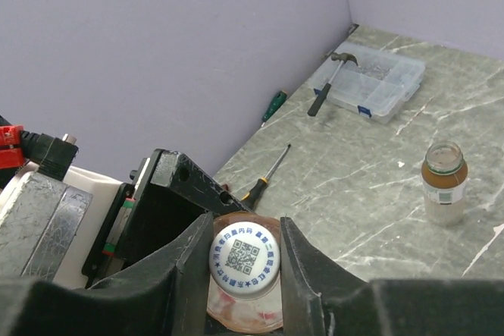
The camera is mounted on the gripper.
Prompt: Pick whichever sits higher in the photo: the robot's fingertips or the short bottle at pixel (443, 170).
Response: the short bottle at pixel (443, 170)

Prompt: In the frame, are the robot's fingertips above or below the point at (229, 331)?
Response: above

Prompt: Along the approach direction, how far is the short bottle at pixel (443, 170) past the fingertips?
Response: 0.180m

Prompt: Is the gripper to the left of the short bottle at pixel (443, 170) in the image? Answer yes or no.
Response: yes

